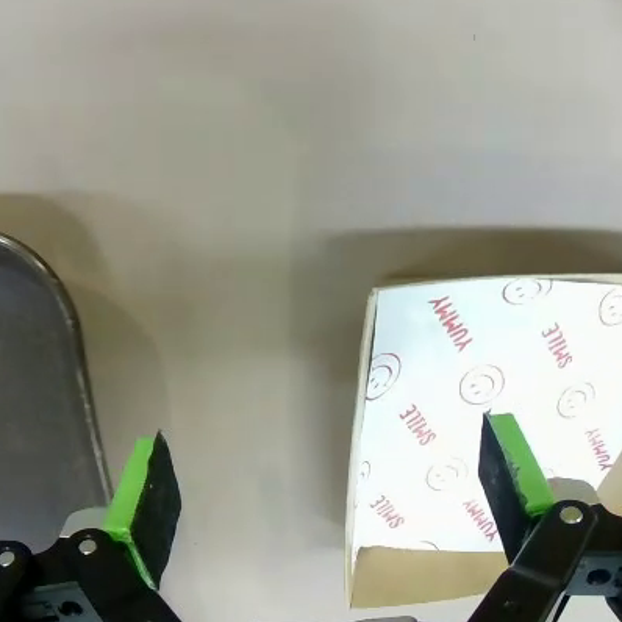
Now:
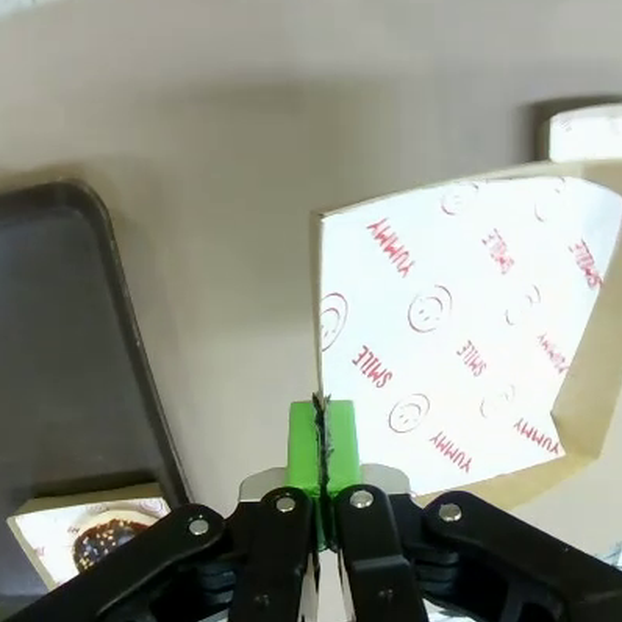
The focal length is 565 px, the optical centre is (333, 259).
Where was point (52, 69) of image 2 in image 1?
[22, 14]
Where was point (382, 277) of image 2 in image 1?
moved
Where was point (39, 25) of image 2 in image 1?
out of view
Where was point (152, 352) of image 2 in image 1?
hidden
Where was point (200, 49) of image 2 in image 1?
[315, 23]
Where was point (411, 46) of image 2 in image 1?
out of view
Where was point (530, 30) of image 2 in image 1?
out of view
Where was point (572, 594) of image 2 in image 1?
on the gripper
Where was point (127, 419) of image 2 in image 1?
hidden
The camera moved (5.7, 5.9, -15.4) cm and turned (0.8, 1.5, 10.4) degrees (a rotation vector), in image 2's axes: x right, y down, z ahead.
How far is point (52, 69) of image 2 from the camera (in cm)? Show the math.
In image 1: (22, 14)
Lens distortion: too large to triangulate
Depth by eye ≈ 29.6 cm
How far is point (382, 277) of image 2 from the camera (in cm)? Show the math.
In image 1: it moved, so can't triangulate
Depth by eye ≈ 16.2 cm
